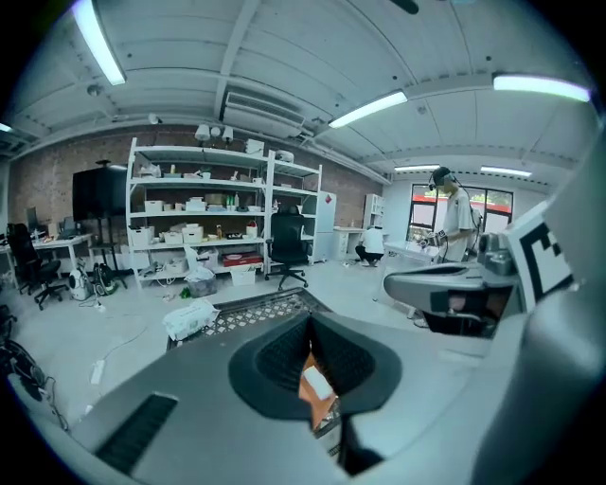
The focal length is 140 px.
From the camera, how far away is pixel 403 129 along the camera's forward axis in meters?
2.001

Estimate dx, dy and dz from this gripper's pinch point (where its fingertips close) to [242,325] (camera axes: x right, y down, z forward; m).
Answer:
(-0.244, 0.264, 0.359)

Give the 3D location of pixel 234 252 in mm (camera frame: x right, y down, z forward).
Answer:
(-1357, 209, 2562)

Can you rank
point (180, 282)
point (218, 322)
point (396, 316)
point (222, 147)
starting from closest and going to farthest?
point (218, 322) → point (396, 316) → point (180, 282) → point (222, 147)

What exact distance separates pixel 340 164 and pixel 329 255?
253.4 cm

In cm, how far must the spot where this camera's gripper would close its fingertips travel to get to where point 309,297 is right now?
62.1

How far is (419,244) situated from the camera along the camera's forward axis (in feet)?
5.758

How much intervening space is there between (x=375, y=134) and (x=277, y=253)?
3.128 metres

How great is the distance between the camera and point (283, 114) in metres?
1.847

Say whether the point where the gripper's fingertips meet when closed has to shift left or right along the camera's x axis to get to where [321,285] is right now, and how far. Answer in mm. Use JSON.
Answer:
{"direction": "right", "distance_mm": 243}

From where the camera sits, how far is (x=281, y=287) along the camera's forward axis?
1.906 m

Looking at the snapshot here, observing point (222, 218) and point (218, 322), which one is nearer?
point (218, 322)

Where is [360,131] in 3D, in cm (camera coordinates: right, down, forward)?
(114.3, -230.3, 243.3)

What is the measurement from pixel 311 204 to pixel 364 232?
1.413 metres

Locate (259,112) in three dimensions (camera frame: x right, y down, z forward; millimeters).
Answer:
(-690, -1968, 1676)

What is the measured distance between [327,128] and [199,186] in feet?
8.170

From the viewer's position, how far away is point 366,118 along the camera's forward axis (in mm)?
1990

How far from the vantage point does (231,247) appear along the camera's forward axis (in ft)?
8.292

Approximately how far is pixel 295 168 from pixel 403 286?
261.4 cm

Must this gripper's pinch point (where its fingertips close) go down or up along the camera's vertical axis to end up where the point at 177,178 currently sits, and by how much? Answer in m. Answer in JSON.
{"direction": "up", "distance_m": 0.869}

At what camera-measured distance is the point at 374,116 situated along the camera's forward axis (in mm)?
1894

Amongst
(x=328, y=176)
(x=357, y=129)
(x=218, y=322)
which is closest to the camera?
(x=218, y=322)

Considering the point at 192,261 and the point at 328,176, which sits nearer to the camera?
the point at 192,261

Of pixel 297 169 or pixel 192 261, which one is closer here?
pixel 192 261

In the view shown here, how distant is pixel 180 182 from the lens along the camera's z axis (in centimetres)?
144.4

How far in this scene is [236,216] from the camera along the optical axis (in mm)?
2454

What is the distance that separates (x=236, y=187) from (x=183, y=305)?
1907mm
